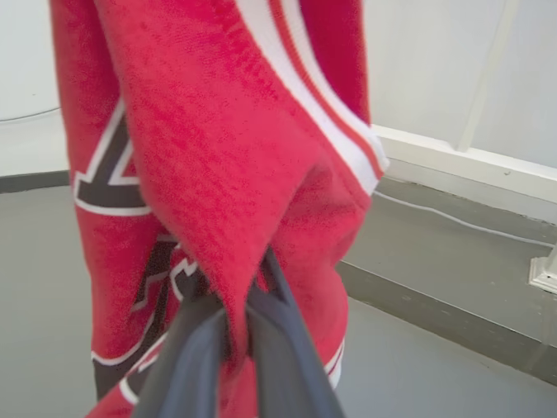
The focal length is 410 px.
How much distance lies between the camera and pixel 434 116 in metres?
0.926

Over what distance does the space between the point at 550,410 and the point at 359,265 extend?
328 millimetres

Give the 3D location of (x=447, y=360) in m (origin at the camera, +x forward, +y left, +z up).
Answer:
(0.666, -0.261, -0.236)

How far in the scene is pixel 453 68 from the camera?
862 millimetres

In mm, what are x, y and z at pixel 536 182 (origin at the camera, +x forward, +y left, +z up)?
(656, -385, 40)

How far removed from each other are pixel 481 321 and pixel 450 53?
0.522 metres

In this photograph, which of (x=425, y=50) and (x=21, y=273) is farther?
(x=425, y=50)

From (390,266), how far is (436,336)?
0.434ft

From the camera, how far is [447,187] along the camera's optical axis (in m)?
0.954

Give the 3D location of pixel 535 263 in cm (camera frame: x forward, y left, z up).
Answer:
(75.5, -44.1, -9.4)

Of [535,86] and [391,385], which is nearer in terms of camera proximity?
[391,385]

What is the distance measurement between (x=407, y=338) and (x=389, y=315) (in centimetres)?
5.0

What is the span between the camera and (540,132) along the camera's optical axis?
2.772 feet

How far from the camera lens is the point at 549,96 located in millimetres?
810

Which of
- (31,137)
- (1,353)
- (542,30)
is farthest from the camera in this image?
(31,137)

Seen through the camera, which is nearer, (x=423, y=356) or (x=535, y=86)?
(x=423, y=356)

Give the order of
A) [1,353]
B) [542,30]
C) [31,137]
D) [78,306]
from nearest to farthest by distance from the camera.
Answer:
[1,353]
[78,306]
[542,30]
[31,137]

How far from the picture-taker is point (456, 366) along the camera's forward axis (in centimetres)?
65.7

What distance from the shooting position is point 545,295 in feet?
2.318

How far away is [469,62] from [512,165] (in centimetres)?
28.0

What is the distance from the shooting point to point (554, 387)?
0.644m

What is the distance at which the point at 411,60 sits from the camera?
2.925 feet

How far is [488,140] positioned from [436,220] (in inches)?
8.23
